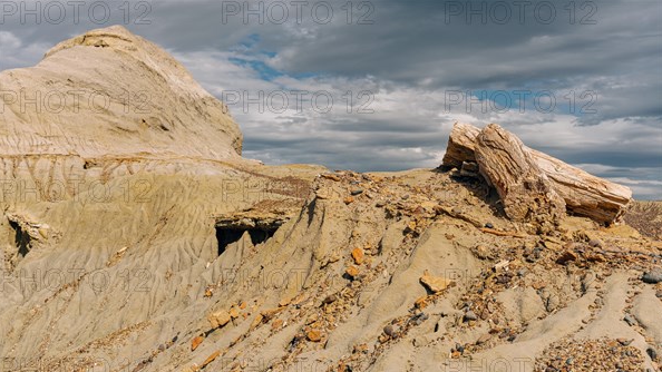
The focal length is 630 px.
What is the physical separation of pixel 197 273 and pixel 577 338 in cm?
1580

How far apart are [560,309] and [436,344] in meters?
2.14

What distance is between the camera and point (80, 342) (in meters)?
21.1

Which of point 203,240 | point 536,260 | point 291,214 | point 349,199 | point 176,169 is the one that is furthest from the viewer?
point 176,169

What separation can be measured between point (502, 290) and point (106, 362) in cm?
1068

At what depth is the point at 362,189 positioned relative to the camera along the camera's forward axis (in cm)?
1554

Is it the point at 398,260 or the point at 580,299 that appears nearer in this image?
the point at 580,299

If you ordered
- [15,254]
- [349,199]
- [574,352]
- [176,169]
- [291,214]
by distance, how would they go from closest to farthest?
[574,352] → [349,199] → [291,214] → [15,254] → [176,169]

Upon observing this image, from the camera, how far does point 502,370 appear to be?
29.6 ft

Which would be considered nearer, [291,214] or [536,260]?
[536,260]

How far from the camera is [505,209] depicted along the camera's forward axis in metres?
14.3

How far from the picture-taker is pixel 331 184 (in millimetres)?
15906

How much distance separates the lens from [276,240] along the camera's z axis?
1650cm

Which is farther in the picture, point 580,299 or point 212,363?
point 212,363

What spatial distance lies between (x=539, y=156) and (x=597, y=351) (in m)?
7.67

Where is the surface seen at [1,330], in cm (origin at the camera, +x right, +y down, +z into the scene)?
(-1264, 554, 2415)

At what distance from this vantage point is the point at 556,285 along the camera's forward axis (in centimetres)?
1094

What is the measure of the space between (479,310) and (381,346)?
5.84 feet

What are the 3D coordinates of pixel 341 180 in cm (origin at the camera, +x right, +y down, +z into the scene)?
(27, -13, 1620)

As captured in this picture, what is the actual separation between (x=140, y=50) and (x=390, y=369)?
66.4 metres

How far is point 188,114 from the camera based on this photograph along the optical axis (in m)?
67.8

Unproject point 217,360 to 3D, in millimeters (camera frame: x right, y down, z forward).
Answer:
(-2255, 3476, 12544)

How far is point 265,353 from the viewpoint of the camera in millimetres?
11872
